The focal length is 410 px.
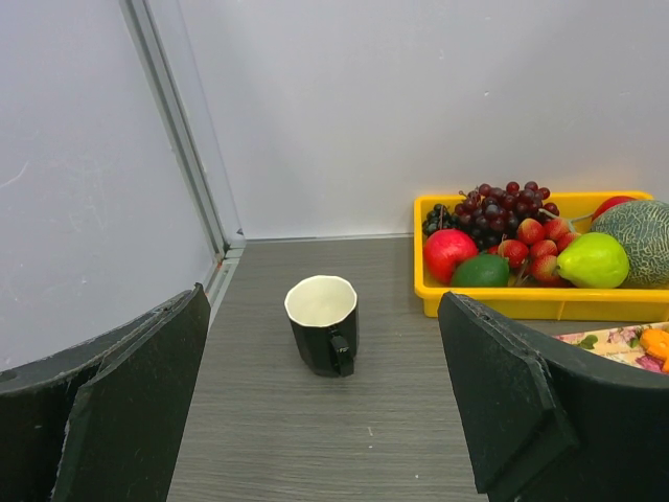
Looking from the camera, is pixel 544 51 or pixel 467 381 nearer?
pixel 467 381

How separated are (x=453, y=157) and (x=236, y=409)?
1.625ft

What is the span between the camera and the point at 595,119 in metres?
0.612

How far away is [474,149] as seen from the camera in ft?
2.153

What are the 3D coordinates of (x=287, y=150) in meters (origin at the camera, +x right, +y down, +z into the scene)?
(-0.079, -0.172, 0.686)

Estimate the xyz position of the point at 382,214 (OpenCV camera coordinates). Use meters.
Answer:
(0.084, -0.069, 0.742)

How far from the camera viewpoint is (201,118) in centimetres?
66.4

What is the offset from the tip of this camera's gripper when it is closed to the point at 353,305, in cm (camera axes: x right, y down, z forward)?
(2.4, 4.0, 30.5)

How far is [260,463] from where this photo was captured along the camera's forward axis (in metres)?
0.435

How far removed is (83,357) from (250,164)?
654 millimetres

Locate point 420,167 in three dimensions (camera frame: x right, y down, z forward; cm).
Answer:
(14.2, -14.2, 68.3)

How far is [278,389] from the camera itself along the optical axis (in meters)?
0.508

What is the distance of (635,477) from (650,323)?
1.887ft

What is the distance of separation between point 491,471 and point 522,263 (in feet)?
1.708

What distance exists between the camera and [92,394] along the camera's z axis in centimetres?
7.6

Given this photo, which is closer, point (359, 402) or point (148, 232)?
point (359, 402)

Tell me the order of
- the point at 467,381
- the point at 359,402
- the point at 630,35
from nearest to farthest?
the point at 467,381 < the point at 359,402 < the point at 630,35

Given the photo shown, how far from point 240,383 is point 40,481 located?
1.576 ft

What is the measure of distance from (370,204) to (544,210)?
27.8cm

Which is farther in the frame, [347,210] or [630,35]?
[347,210]

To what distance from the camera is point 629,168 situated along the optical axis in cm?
65.0

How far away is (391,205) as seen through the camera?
2.390ft

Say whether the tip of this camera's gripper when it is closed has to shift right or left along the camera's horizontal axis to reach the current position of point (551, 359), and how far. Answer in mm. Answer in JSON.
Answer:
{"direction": "right", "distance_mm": 47}

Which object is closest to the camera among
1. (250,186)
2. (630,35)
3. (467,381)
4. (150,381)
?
(150,381)

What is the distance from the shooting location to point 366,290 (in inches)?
24.95

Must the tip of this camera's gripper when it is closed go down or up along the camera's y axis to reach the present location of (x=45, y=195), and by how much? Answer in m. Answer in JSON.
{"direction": "up", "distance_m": 0.079}

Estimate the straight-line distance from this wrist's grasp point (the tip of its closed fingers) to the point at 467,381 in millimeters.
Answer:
55
